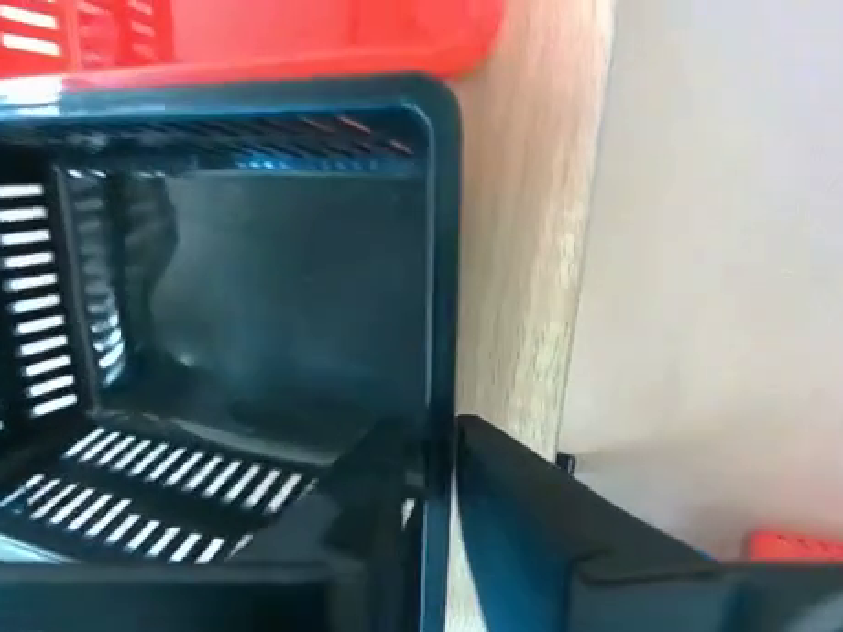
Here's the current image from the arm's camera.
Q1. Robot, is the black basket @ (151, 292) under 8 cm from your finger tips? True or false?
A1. False.

